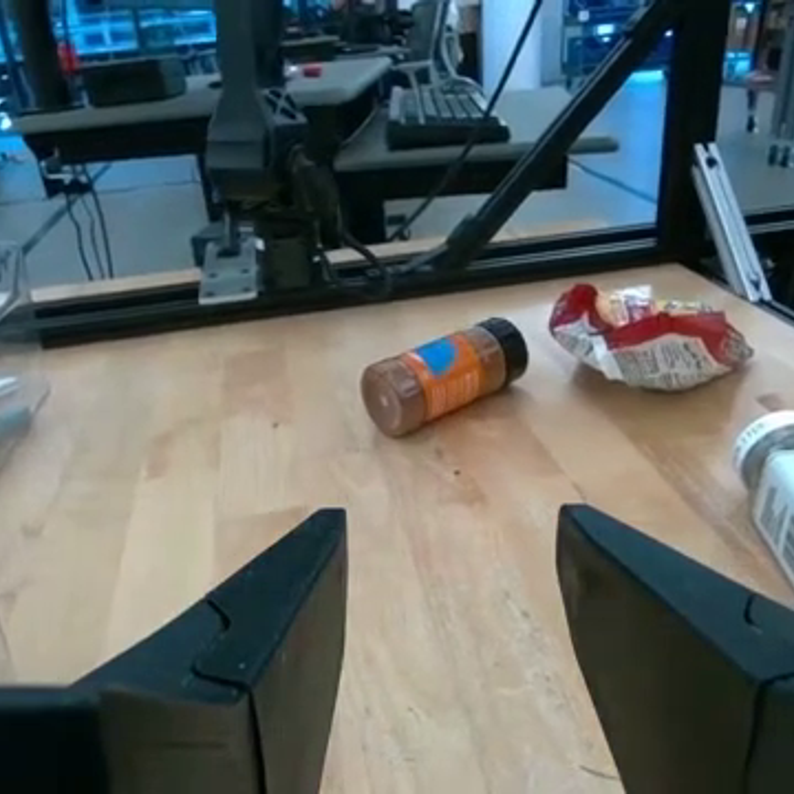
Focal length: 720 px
> How would the fingertips need to move, in centimetres along the camera axes x right, y down, z forward, to reach the bottle? Give x, y, z.
2.5, -3.4, 31.0
